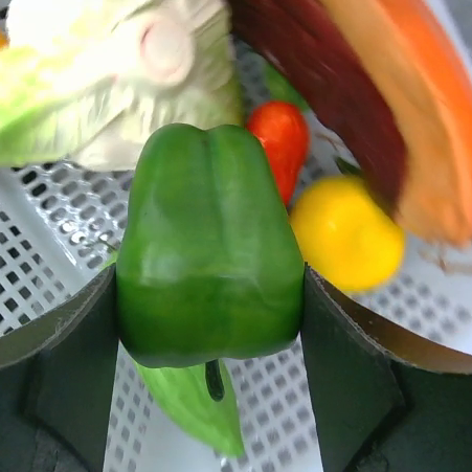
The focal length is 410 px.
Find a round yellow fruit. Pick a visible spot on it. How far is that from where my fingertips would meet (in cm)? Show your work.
Where the fingertips would meet: at (212, 282), depth ≈ 14.9 cm
Round yellow fruit: at (351, 242), depth ≈ 23.6 cm
Forward = object depth - fingertip depth = 23.6 - 14.9 = 8.7 cm
Right of the fingertips ≈ 7.9 cm
Down from the fingertips ≈ -1.1 cm
Distance = sqrt(forward^2 + right^2 + down^2) = sqrt(8.7^2 + 7.9^2 + (-1.1)^2) = 11.8 cm
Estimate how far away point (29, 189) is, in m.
0.253
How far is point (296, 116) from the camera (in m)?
0.241
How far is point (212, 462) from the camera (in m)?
0.227
